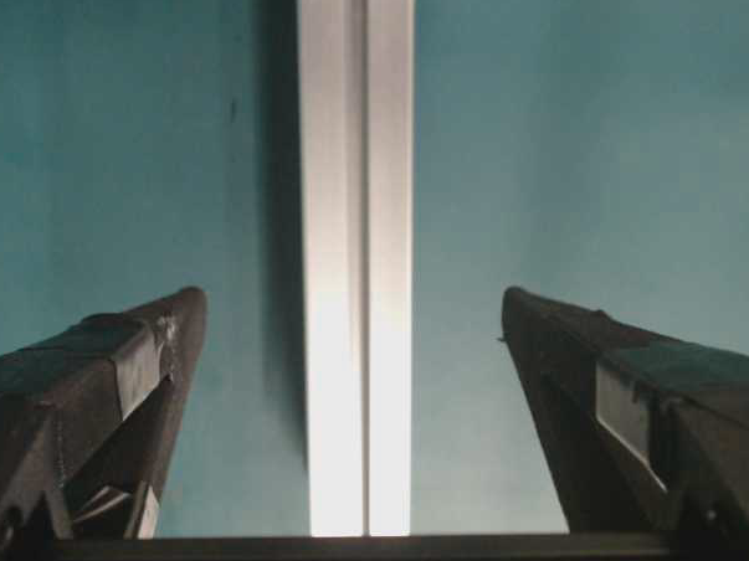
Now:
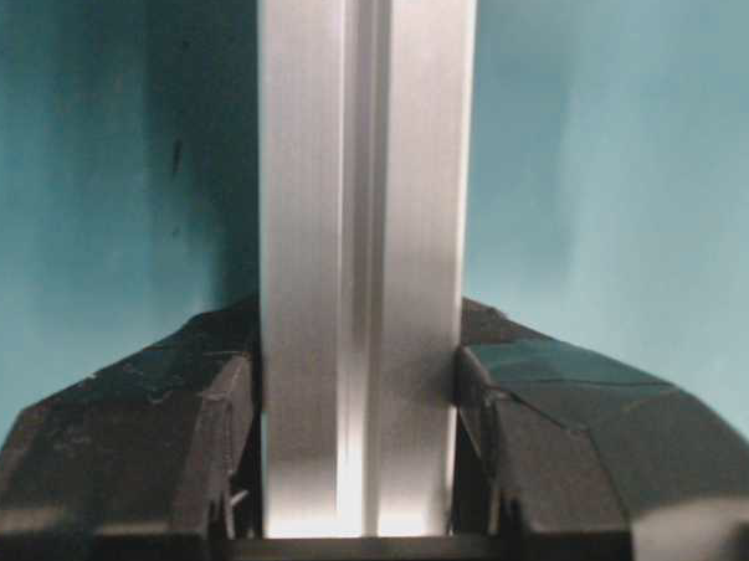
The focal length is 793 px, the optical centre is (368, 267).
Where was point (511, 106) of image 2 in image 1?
[451, 62]
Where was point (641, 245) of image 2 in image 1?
[541, 156]
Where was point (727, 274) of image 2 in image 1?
[601, 176]
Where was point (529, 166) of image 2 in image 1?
[464, 103]
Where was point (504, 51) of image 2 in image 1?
[446, 26]
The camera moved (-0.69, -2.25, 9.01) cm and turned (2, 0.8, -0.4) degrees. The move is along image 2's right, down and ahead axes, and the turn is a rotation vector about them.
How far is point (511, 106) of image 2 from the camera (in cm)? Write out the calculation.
Same point in image 1: (451, 62)
Lens distortion: small
Without the rotation = (451, 62) rotated by (-2, -0.8, 0.4) degrees = (440, 92)
Disparity in x = 440 - 511 = -71 px
Pixels from centre = 440 - 368 = 72 px
Depth = (focal length * move right - pixels from centre * move ahead) / disparity = (793 * (-0.69) - 72 * 9.01) / (-71) = (-547.17 - 648.72) / (-71) = -1195.89 / (-71) = 16.8 cm
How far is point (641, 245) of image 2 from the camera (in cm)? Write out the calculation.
Same point in image 1: (541, 156)
Lens distortion: small
Without the rotation = (541, 156) rotated by (-2, -0.8, 0.4) degrees = (529, 186)
Disparity in x = 529 - 641 = -112 px
Pixels from centre = 529 - 368 = 161 px
Depth = (focal length * move right - pixels from centre * move ahead) / disparity = (793 * (-0.69) - 161 * 9.01) / (-112) = (-547.17 - 1450.61) / (-112) = -1997.78 / (-112) = 17.8 cm
